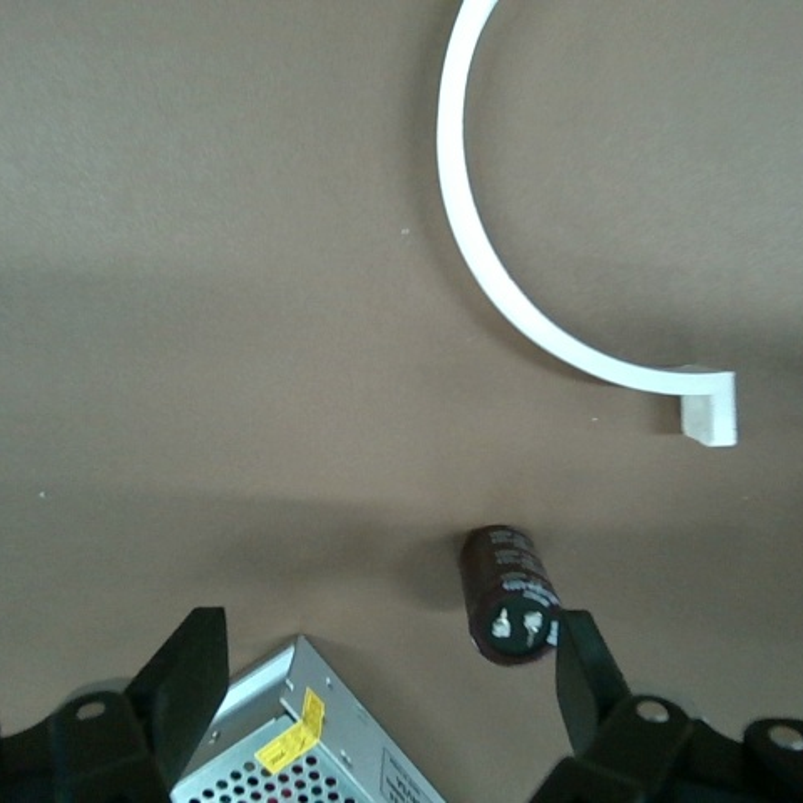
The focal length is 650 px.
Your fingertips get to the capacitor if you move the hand 3.4cm to the right, 0.3cm up and 3.4cm forward.
